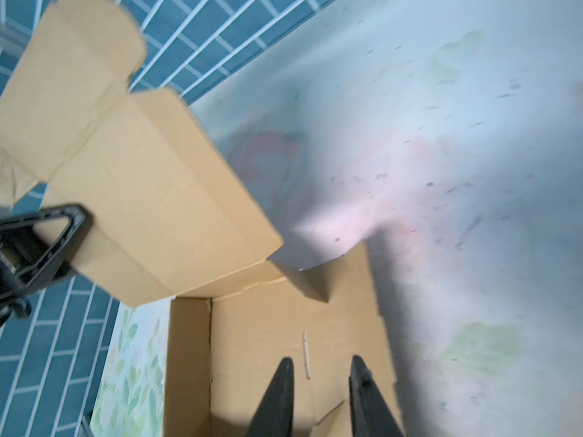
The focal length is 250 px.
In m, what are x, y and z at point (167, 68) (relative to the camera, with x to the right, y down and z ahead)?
(-0.271, -0.310, 0.593)

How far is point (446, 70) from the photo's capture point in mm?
204

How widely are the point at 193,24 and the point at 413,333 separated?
0.565m

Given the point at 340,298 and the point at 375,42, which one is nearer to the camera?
the point at 340,298

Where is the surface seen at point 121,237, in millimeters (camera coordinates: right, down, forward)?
(-164, 18, 259)

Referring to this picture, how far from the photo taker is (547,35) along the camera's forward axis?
159 mm

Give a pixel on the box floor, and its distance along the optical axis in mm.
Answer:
(257, 341), 278 mm

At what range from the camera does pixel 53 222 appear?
0.262 m

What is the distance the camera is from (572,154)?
135 mm

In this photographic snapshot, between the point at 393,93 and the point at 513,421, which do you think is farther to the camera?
the point at 393,93

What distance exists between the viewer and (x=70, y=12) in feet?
0.553

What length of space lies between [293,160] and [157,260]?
18.2cm

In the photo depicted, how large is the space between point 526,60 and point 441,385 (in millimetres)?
223

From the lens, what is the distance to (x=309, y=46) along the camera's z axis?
1.153 feet

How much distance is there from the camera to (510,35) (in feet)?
0.577

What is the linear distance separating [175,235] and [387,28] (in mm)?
293

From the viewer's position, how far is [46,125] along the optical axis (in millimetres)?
215
